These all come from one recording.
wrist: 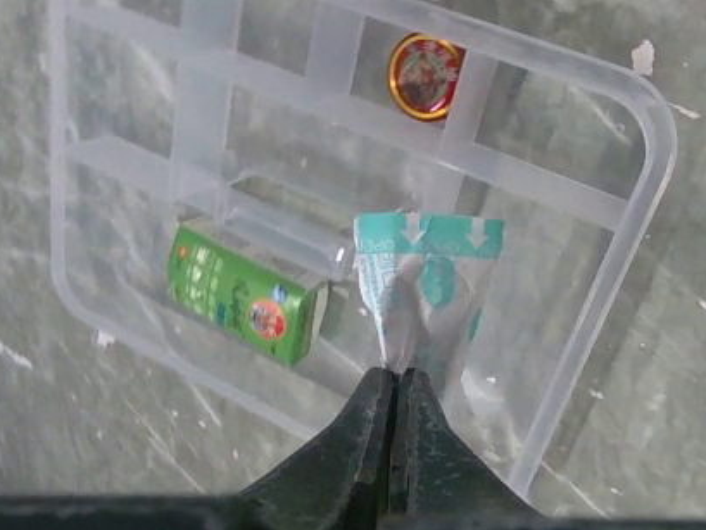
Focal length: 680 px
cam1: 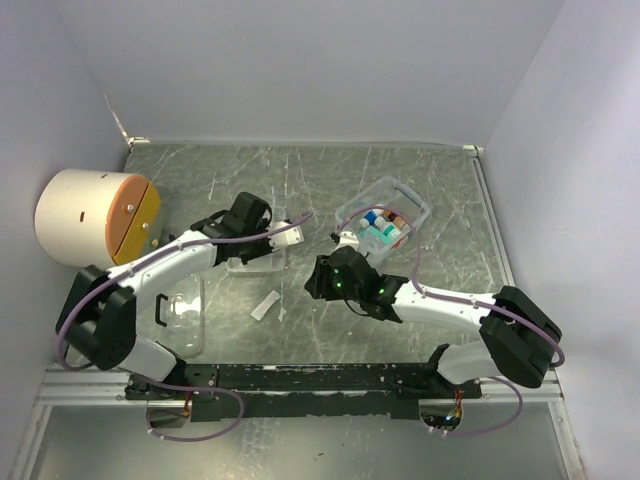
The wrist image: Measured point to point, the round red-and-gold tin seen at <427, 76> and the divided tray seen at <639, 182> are 0.069 meters apart.
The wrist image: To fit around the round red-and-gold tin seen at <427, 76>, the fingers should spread 0.021 meters.
